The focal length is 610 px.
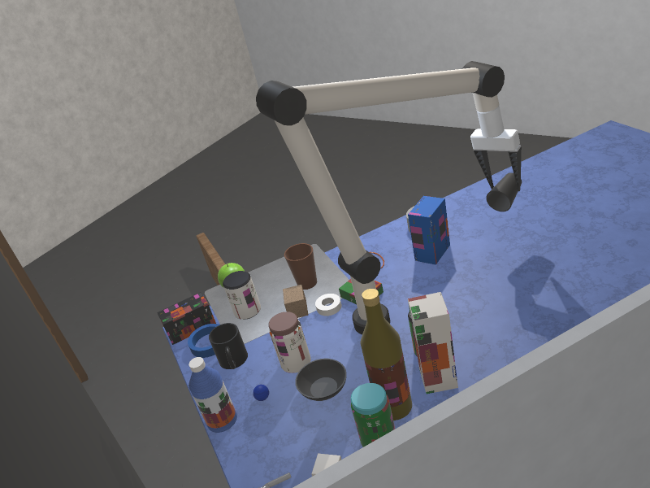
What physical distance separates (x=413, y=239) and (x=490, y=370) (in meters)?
0.442

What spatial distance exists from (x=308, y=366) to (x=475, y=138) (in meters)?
0.670

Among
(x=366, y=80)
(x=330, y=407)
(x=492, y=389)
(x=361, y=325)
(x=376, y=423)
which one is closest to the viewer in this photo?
(x=492, y=389)

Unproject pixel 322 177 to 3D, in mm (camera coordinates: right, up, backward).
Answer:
(-6, 130, -1196)

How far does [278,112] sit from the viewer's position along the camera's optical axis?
1.078 metres

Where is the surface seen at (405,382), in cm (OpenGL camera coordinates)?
(15.9, -27.2, -119.4)

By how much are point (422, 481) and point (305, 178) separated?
669 mm

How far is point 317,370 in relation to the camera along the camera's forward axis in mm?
1363

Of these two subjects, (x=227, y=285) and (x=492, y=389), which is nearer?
(x=492, y=389)

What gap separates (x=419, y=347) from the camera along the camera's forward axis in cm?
119.0

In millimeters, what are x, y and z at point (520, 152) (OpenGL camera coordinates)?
(464, 217, -1443)

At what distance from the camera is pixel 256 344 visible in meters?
1.502

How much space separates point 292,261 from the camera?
1.579 metres

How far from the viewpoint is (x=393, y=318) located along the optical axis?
1.476m

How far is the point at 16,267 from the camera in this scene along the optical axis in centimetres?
245.0

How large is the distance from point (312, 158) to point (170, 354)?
76.64 inches

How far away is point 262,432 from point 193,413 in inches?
52.76

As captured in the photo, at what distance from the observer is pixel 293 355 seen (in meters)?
1.356

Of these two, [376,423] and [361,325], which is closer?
[376,423]

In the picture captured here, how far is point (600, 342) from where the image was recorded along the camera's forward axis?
725 mm

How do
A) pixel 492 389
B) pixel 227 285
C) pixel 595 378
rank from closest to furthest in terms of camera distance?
pixel 492 389 → pixel 595 378 → pixel 227 285

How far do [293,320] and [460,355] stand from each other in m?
0.374

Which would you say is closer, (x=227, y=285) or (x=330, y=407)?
(x=330, y=407)
